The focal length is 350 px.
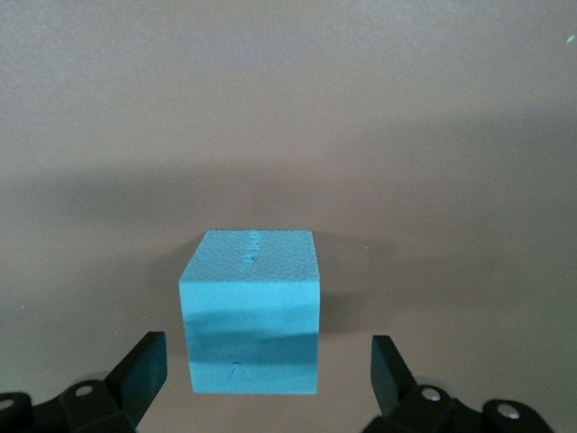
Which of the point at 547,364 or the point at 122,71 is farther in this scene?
the point at 547,364

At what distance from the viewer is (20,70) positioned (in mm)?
166

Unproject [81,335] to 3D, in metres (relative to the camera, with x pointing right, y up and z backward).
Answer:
(-0.133, -0.073, -0.220)

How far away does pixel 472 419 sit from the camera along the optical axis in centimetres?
10.0

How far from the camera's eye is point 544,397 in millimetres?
237

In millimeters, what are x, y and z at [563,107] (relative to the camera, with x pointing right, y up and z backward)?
(134, 55, -171)

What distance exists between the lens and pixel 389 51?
0.162 m

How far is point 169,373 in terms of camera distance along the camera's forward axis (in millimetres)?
231

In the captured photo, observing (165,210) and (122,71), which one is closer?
(122,71)

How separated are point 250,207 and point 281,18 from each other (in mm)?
92

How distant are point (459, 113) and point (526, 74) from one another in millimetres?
34

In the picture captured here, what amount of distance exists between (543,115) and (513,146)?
0.019m

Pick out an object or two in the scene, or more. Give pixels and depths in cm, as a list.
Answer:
- light blue block (253, 311): 14.1 cm

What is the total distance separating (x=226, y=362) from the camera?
150 mm

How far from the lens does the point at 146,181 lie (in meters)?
0.185

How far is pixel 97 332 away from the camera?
21.9 centimetres

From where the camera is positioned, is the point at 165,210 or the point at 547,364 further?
the point at 547,364

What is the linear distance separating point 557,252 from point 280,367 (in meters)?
0.170
